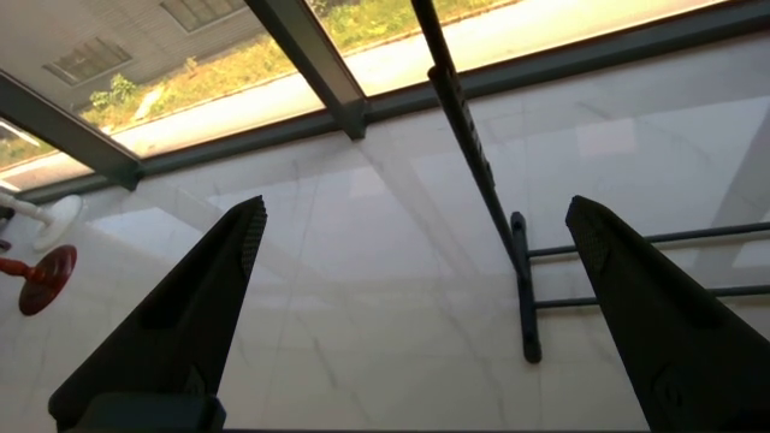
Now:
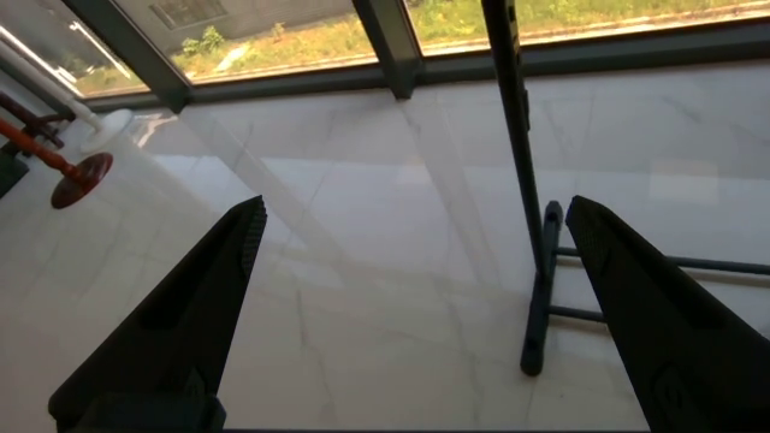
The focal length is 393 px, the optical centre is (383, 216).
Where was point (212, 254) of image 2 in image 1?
on the gripper
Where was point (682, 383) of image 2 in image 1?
on the gripper
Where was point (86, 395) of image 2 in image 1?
on the gripper
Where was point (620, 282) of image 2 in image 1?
on the gripper
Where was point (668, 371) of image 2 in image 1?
on the gripper
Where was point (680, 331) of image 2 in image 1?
on the gripper
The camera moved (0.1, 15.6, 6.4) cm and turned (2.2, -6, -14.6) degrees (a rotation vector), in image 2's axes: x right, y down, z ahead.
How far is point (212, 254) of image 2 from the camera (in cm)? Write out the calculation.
Same point in image 1: it moves with the camera, so can't triangulate
Estimated depth ≈ 18.2 cm
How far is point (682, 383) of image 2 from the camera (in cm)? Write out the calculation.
Same point in image 1: it moves with the camera, so can't triangulate
Estimated depth ≈ 13.5 cm
